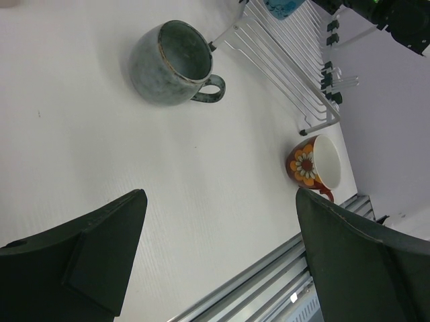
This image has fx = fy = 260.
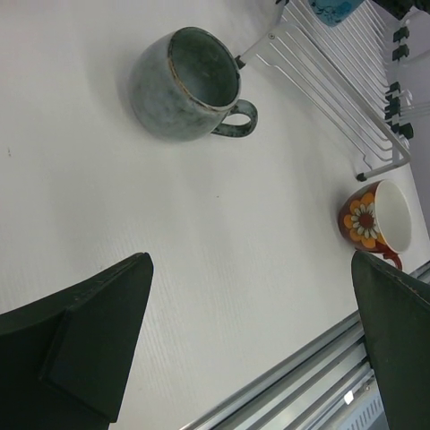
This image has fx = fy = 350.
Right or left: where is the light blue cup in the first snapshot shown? Right.
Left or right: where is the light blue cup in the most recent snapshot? Right.
